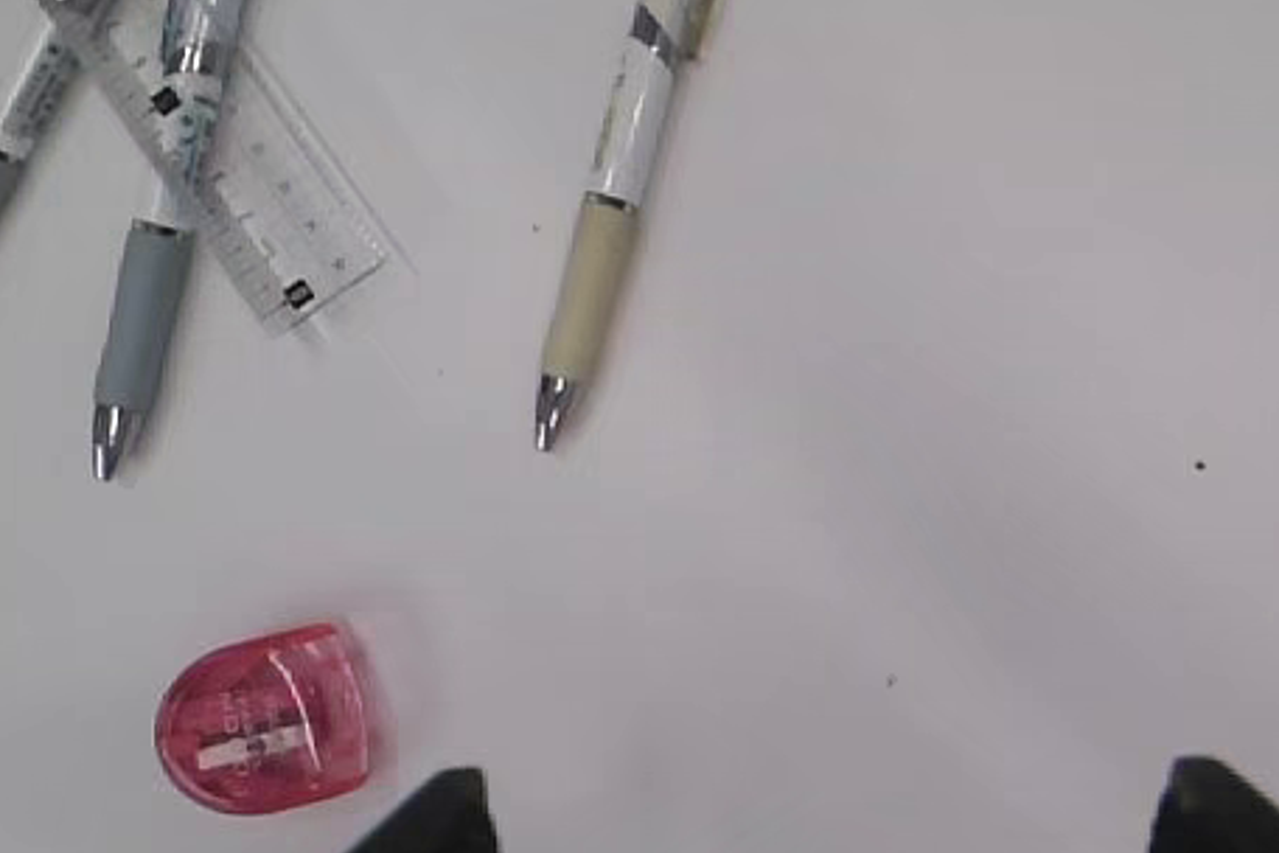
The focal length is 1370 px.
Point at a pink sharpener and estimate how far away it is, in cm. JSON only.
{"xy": [265, 719], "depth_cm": 28.8}
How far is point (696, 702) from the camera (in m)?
0.299
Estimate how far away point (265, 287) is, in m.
0.300
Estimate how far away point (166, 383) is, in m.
0.303
